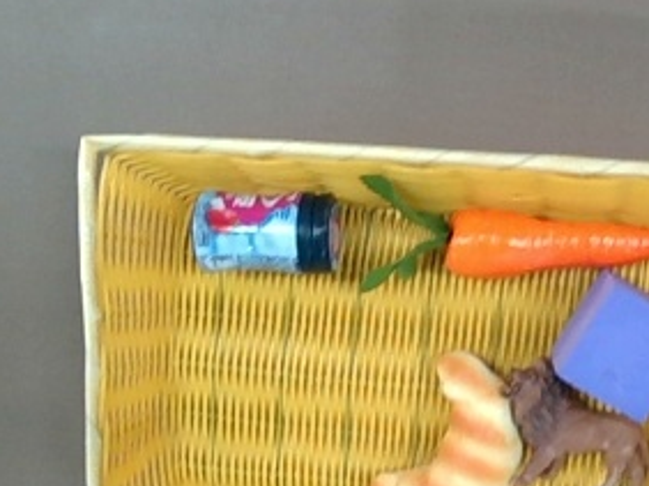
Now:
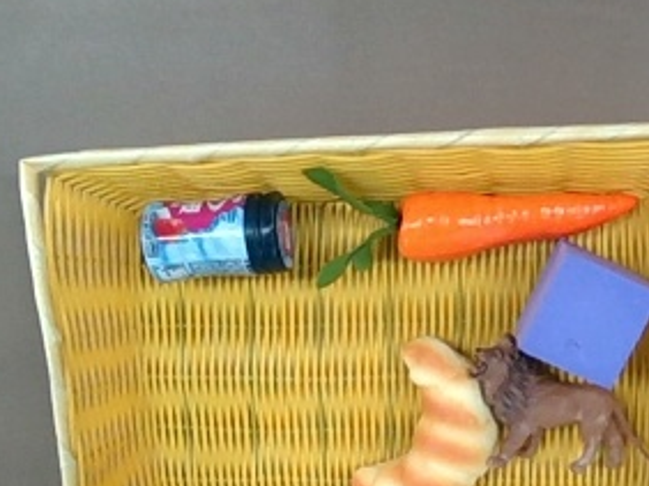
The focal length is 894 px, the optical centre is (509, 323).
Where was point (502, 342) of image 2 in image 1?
[537, 364]
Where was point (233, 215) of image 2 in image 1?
[287, 213]
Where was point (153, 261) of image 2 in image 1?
[202, 250]
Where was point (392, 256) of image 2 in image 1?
[436, 268]
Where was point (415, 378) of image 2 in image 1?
[446, 391]
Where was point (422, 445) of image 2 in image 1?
[447, 458]
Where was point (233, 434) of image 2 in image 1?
[258, 427]
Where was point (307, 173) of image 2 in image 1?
[364, 179]
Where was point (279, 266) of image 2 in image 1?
[325, 267]
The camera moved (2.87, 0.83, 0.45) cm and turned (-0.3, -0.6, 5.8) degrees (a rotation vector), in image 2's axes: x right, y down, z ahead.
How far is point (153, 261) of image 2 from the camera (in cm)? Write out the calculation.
In image 1: (202, 250)
Lens distortion: small
Without the rotation = (202, 250) rotated by (0.3, 0.6, -5.8) degrees = (206, 276)
Shift in x = 206 − 153 = 53 px
Pixels from centre = 206 − 509 = -303 px
Depth = (focal length × move right − pixels from centre × move ahead) / shift = (894 × 2.87 − (-303) × 0.45) / 53 = (2565.78 − (-136.35)) / 53 = 2702.13 / 53 = 51.0 cm
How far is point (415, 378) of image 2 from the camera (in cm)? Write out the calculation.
In image 1: (446, 391)
Lens distortion: small
Without the rotation = (446, 391) rotated by (0.3, 0.6, -5.8) degrees = (462, 392)
Shift in x = 462 − 415 = 47 px
Pixels from centre = 462 − 509 = -47 px
Depth = (focal length × move right − pixels from centre × move ahead) / shift = (894 × 2.87 − (-47) × 0.45) / 47 = (2565.78 − (-21.15)) / 47 = 2586.93 / 47 = 55.0 cm
